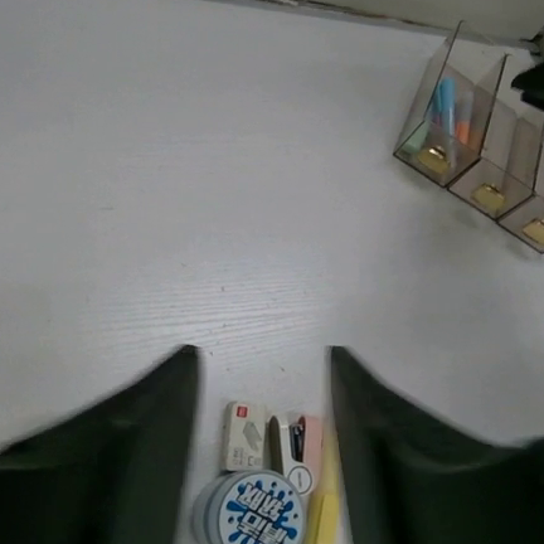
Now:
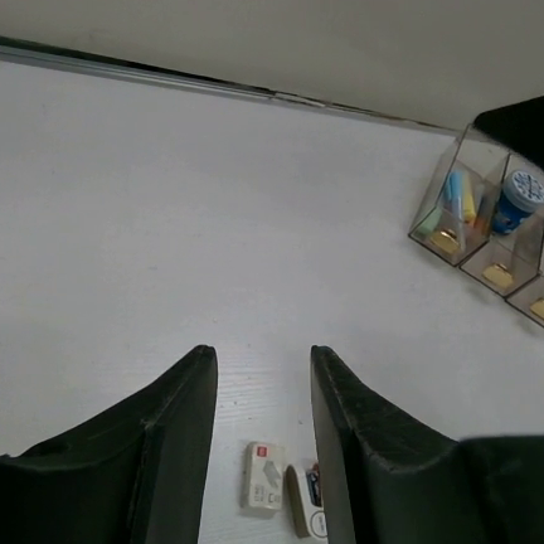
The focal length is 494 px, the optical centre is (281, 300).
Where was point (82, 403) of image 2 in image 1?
[40, 367]
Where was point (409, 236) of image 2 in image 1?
[394, 155]
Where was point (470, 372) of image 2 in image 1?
[459, 302]
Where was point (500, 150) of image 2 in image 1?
[495, 51]
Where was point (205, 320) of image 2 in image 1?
[173, 264]
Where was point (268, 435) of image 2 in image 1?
[248, 386]
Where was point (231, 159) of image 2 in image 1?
[191, 73]
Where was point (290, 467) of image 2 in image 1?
[272, 419]
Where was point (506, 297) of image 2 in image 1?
[497, 219]
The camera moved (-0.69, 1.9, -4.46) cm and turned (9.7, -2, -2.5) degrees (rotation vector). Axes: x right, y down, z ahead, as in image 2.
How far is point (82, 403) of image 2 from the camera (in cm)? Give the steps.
Same point in image 1: (40, 367)
Lens distortion: small
With the camera's turn undone = (40, 367) rotated by (-9.7, 2, 2.5) degrees = (48, 442)
Parallax in y = 442 - 403 = 39 px
Pixels from centre = 442 - 300 = 142 px
Depth = (focal length × move down - pixels from centre × move ahead) / parallax = (494 × 1.9 - 142 × (-4.46)) / 39 = (938.6 - (-633.32)) / 39 = 1571.92 / 39 = 40.3 cm
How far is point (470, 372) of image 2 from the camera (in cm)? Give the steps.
Same point in image 1: (459, 302)
Lens distortion: small
With the camera's turn undone = (459, 302) rotated by (-9.7, 2, 2.5) degrees = (480, 396)
Parallax in y = 396 - 372 = 24 px
Pixels from centre = 396 - 300 = 96 px
Depth = (focal length × move down - pixels from centre × move ahead) / parallax = (494 × 1.9 - 96 × (-4.46)) / 24 = (938.6 - (-428.16)) / 24 = 1366.76 / 24 = 56.9 cm
